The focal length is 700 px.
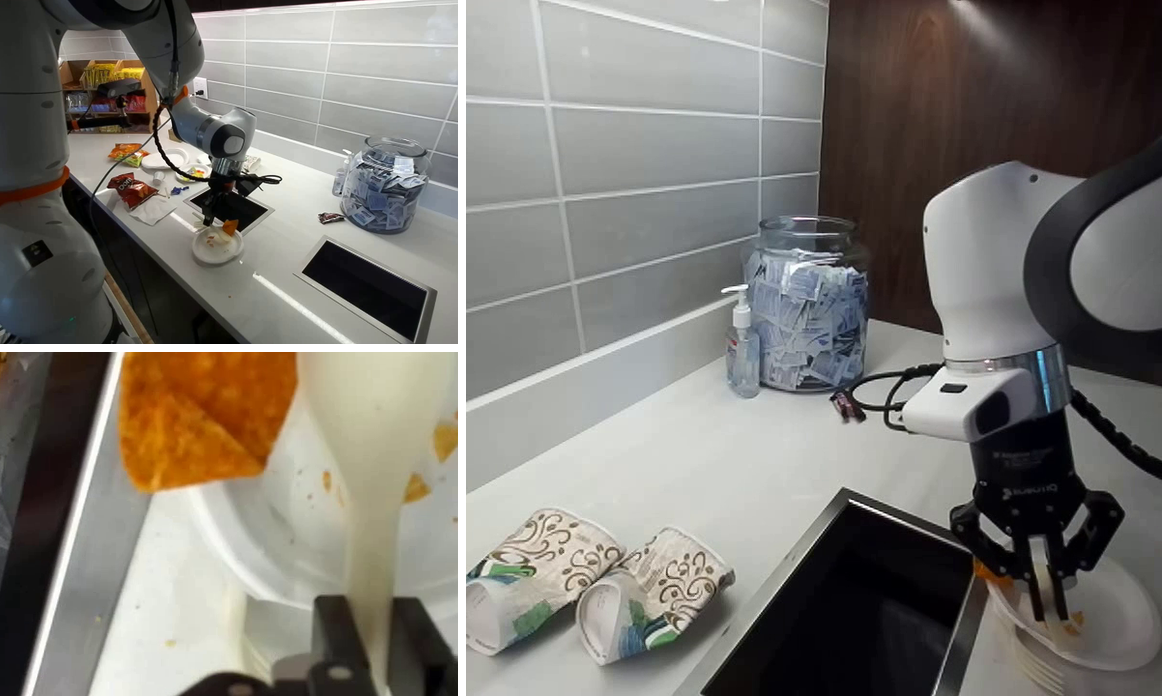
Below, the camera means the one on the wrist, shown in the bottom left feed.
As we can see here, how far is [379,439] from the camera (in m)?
0.169

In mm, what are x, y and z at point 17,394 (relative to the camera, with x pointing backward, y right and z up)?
(-405, -120, 73)

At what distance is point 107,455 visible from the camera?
0.548 ft

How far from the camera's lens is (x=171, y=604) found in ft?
0.634

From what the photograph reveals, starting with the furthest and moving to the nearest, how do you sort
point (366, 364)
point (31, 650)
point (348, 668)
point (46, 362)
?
1. point (46, 362)
2. point (31, 650)
3. point (366, 364)
4. point (348, 668)

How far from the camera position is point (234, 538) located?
0.176 metres

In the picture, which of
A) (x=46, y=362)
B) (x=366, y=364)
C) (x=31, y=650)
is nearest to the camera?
(x=366, y=364)

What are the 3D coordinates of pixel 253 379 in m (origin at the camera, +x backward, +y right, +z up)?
(-0.165, 0.006, 0.033)

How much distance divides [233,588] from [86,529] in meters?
0.044

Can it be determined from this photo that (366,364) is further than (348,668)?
Yes

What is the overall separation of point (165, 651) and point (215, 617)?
0.058 ft

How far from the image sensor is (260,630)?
0.203 m

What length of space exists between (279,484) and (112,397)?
1.94 inches

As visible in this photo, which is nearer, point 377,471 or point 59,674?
point 377,471

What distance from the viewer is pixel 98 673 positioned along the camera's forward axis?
19.7 cm

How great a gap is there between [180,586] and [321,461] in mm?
51

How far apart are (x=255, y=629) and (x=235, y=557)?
3.3 cm

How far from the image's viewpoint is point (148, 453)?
0.546 feet

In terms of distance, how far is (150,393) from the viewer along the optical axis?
0.527 ft

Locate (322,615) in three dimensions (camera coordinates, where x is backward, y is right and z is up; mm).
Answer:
(-156, 21, -21)

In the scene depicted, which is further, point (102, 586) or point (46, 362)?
point (46, 362)

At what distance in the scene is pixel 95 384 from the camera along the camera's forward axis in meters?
0.163

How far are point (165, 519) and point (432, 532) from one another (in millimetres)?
82
